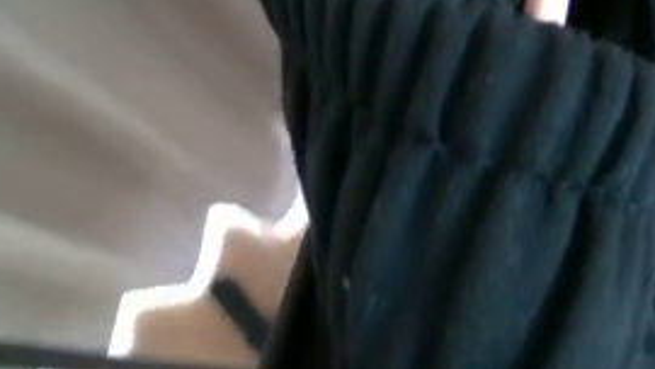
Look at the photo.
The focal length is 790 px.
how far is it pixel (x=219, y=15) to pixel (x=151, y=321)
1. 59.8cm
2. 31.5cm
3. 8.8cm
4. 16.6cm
1

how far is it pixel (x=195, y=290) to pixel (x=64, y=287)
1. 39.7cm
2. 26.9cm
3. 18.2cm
2

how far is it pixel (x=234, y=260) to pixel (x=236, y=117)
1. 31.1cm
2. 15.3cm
1

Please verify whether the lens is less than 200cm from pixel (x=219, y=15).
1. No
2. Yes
2

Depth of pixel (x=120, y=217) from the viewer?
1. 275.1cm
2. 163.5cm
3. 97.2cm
3

